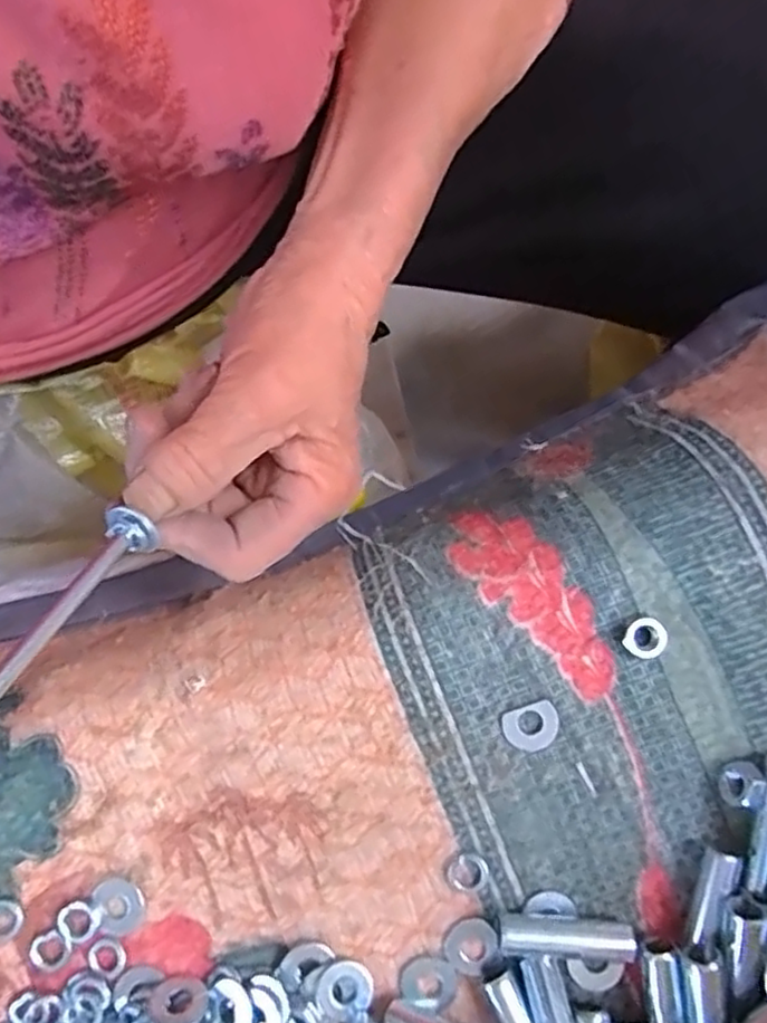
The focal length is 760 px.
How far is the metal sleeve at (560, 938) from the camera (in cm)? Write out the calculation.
Endpoints: (499, 934), (637, 941)
True size ≈ 4.4 cm
Size in the image = √((637 - 499)² + (941 - 934)²) = 138 px
Distance = focal length × true size / size in the image = 760 × 4.4 / 138 = 24.2 cm
